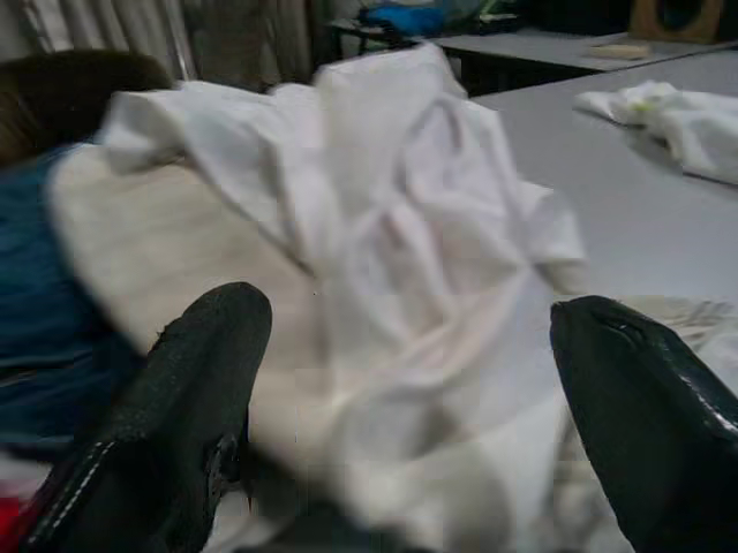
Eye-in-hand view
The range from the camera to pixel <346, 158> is 21 centimetres.
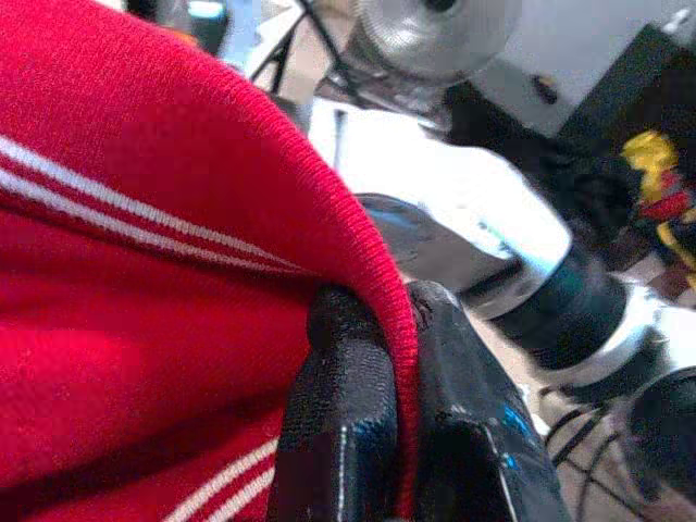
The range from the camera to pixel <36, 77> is 7 centimetres.
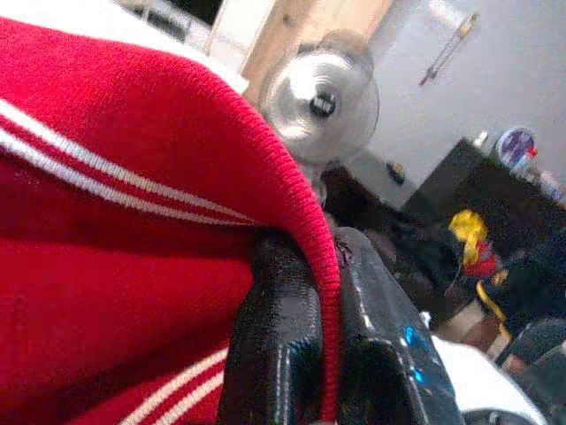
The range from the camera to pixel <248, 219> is 8 centimetres.
